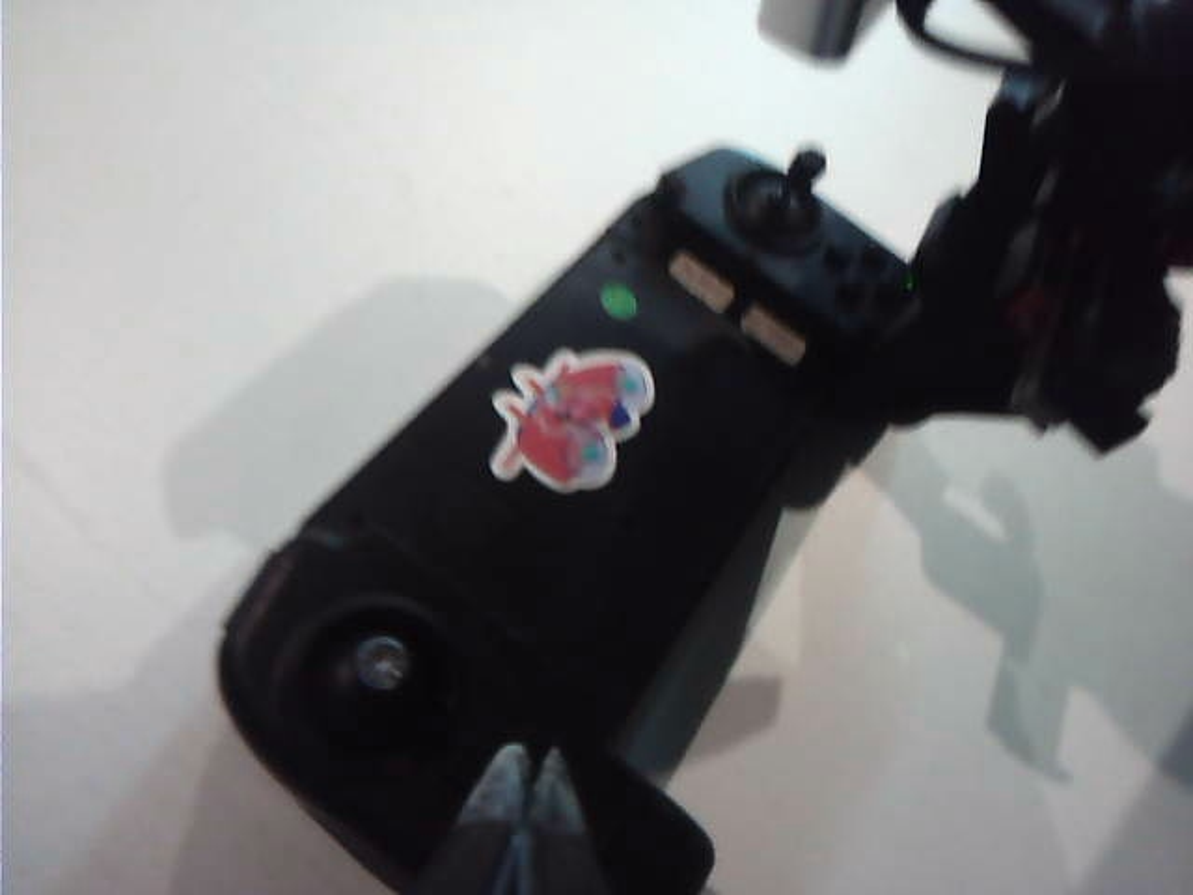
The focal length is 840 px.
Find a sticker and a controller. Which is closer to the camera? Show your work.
Sticker: pixel (569, 411), depth ≈ 20.0 cm
Controller: pixel (511, 573), depth ≈ 17.5 cm
Depths: 17.5 < 20.0
Closer: controller
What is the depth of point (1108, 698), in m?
0.257
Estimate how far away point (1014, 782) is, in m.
0.234
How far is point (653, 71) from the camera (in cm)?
30.8
